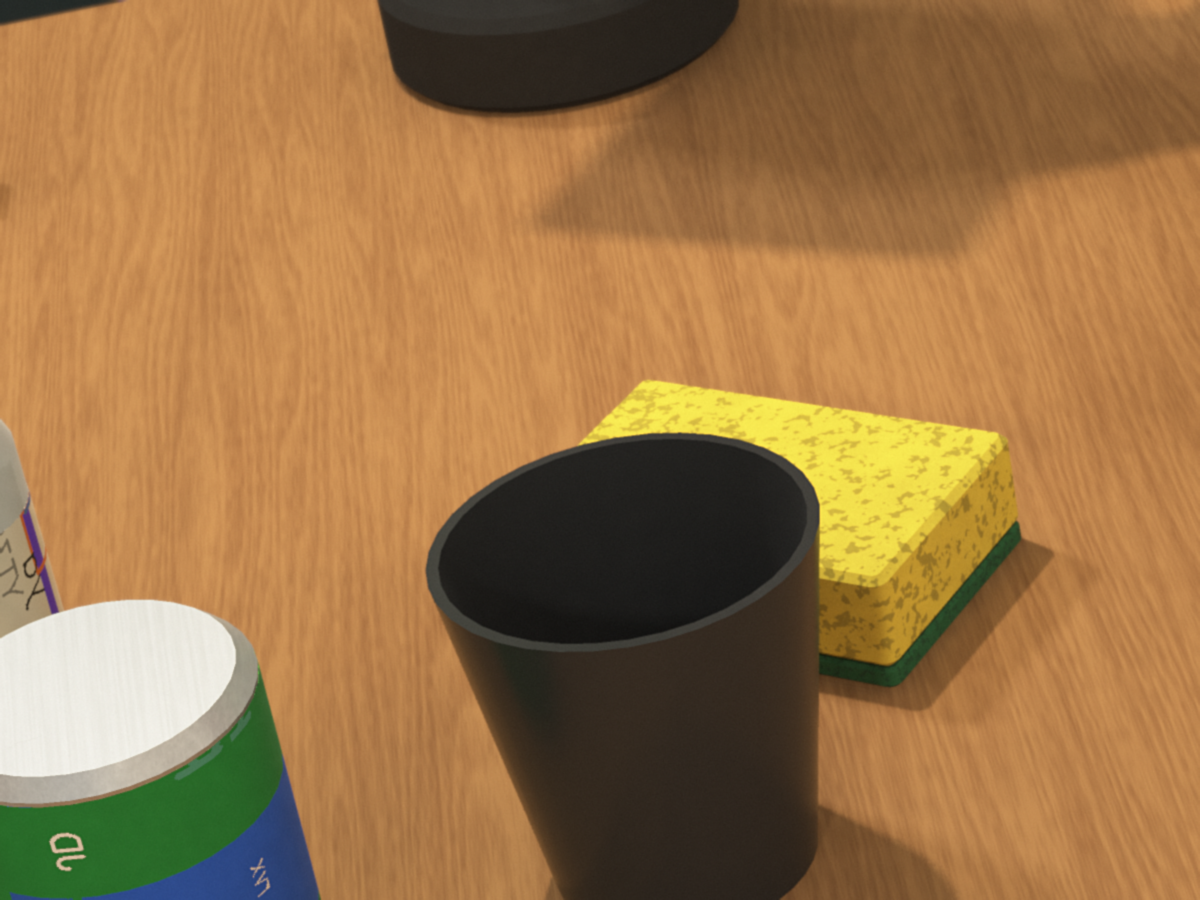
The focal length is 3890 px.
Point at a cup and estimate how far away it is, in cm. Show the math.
Position in the image: (660, 715)
Edge pixels: (462, 666), (818, 666)
Span in the image = 818 - 462 = 356 px
True span ≈ 8.2 cm
Depth = focal length · true span / span in the image = 3890 · 8.2 / 356 = 89.6 cm
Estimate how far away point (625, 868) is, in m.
0.896
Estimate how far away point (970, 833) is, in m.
0.922
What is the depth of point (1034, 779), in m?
0.936
